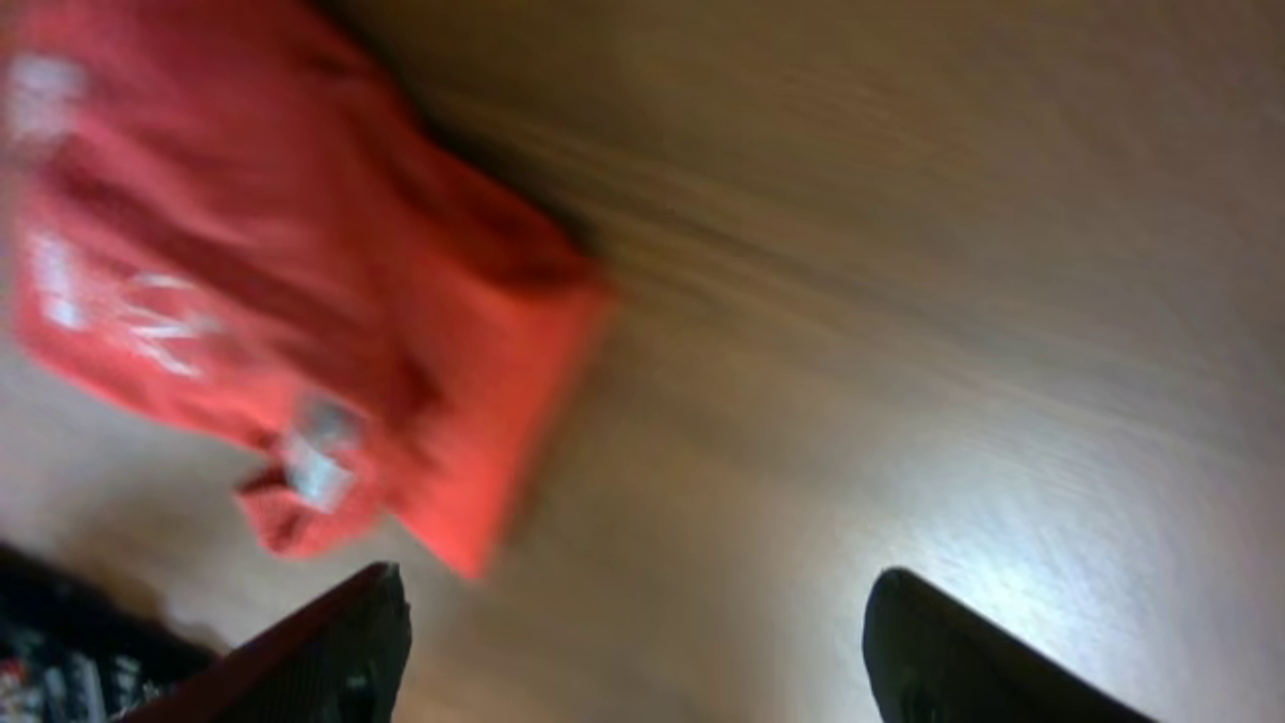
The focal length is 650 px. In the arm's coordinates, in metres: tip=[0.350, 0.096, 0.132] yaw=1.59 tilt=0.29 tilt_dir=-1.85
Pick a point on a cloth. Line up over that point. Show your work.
Cloth: pixel (296, 288)
Spot straight below the gripper: (752, 325)
Error right in the image ≈ -0.146 m
Error up in the image ≈ 0.014 m
Image right, in the arm's axes = (cos(yaw), sin(yaw)) = (cos(1.59), sin(1.59)) = (-0.019, 1.000)
Image up, in the arm's axes = (-sin(yaw), cos(yaw)) = (-1.000, -0.019)
Move = error right · image right + error up · image up = -0.146 · (-0.019, 1.000) + 0.014 · (-1.000, -0.019) = (-0.011, -0.146) m
Goal = tip + move = (0.350, 0.096) + (-0.011, -0.146) = (0.339, -0.050) m
Length of the move = √((-0.011)² + (-0.146)²) = 0.146 m
Lined up to begin with (within 0.02 m)? 0.146 ≥ 0.02, so no
